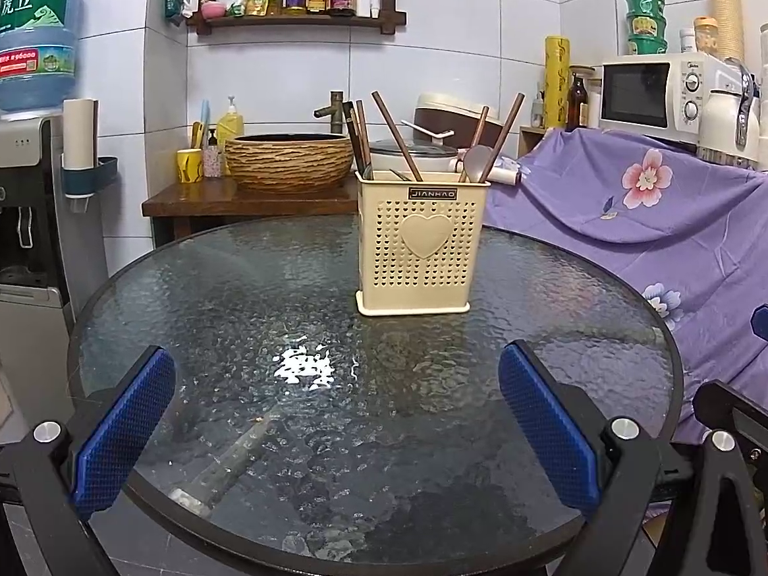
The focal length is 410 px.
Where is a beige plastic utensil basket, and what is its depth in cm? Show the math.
Position in the image: (421, 230)
Opposite edges: (360, 242), (478, 244)
Apparent size = sqrt((478 - 360)^2 + (244 - 242)^2) = 118 px
Physical size ≈ 13.4 cm
Depth = focal length * physical size / apparent size = 410 * 13.4 / 118 = 46.6 cm
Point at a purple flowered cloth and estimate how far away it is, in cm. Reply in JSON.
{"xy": [666, 207], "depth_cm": 70.0}
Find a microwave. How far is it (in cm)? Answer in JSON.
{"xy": [651, 94], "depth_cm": 84.6}
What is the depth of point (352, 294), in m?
0.514
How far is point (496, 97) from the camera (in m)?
1.447
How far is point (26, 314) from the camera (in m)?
0.814
